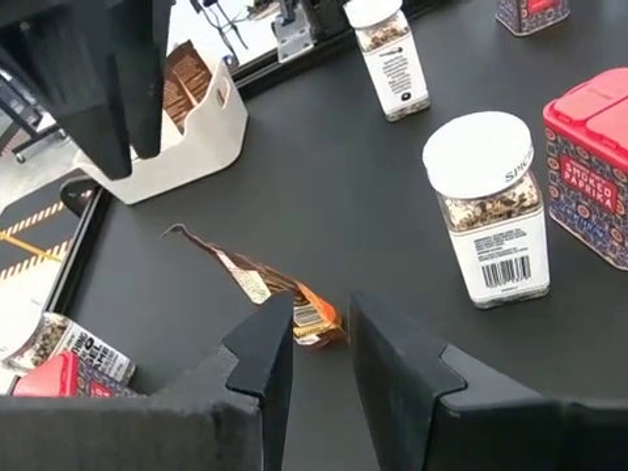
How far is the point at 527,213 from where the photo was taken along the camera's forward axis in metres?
0.198

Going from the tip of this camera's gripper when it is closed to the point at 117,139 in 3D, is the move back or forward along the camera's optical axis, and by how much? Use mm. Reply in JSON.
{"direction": "forward", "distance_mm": 60}

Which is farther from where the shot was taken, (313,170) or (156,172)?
(156,172)

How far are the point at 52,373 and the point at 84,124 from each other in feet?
0.559

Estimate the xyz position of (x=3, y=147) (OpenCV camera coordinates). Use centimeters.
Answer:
(-352.6, -100.5, 454.5)

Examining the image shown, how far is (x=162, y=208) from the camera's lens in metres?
0.491

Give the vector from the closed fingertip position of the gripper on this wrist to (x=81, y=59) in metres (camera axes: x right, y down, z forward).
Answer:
(-0.088, -0.085, 0.040)

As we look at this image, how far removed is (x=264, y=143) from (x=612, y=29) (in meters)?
0.334

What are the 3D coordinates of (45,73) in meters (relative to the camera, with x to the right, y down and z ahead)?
(-0.102, -0.062, 0.154)

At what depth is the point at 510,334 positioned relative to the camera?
24.1 cm

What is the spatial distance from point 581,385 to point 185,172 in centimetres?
41.8

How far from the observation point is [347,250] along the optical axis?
1.086 feet

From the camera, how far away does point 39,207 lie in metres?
3.054

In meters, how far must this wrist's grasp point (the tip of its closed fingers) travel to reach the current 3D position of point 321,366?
0.177

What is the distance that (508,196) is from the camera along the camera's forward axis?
0.192 meters

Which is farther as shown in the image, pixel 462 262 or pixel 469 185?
pixel 462 262

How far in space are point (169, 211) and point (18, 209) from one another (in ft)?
11.483

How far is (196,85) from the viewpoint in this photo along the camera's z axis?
471 millimetres

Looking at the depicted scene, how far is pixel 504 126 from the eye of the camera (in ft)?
0.633

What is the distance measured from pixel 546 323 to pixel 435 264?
0.075 metres

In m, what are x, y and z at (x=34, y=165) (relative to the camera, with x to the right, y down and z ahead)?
(-2.623, -0.659, 3.786)

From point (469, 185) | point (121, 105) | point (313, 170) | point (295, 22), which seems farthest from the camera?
point (295, 22)

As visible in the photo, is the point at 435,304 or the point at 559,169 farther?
the point at 435,304

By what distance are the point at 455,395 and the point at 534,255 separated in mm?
184

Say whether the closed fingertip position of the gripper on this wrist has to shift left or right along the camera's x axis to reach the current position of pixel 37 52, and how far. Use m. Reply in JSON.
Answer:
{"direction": "left", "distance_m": 0.106}

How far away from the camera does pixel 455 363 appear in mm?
68

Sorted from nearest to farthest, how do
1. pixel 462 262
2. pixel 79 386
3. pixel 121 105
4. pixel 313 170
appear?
pixel 121 105 → pixel 462 262 → pixel 79 386 → pixel 313 170
